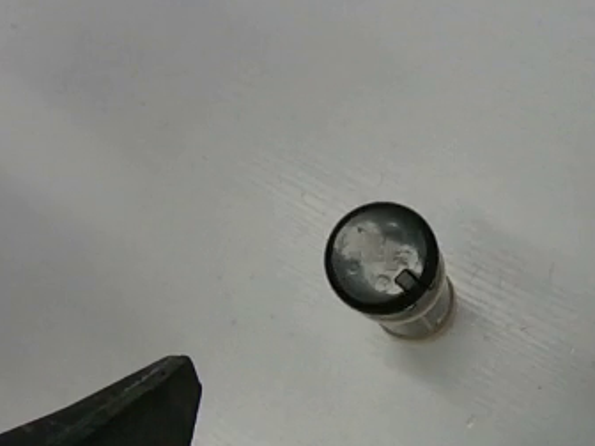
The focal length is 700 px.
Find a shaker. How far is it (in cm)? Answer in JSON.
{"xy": [386, 268], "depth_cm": 23.9}
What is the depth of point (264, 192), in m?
0.36
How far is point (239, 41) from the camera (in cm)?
38.5
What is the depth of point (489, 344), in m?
0.33
